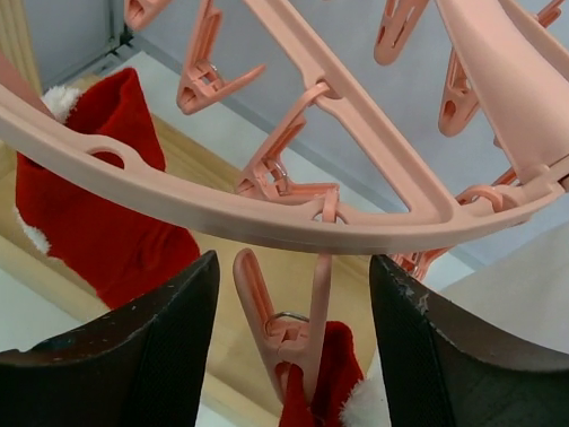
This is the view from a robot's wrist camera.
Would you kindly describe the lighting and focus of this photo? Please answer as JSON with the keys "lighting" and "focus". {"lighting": "fairly even and soft, with no harsh glare", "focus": "reasonably clear overall, with some slight softness"}
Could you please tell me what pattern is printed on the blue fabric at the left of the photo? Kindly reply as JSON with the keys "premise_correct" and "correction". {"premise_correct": false, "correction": "The fabric at the left is plain red with fluffy white trim, not blue, and no printed pattern is visible on it."}
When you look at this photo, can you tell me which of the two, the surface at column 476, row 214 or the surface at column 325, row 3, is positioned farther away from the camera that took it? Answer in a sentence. Looking at the surface at column 476, row 214 and the surface at column 325, row 3, the one further back is the surface at column 325, row 3.
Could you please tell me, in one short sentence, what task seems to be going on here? The gripper seems to be hanging a cloth item on, or taking it off, a clip hanger.
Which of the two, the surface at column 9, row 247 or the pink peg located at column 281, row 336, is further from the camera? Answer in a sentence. Of the surface at column 9, row 247 and the pink peg located at column 281, row 336, the more remote from the camera is the surface at column 9, row 247.
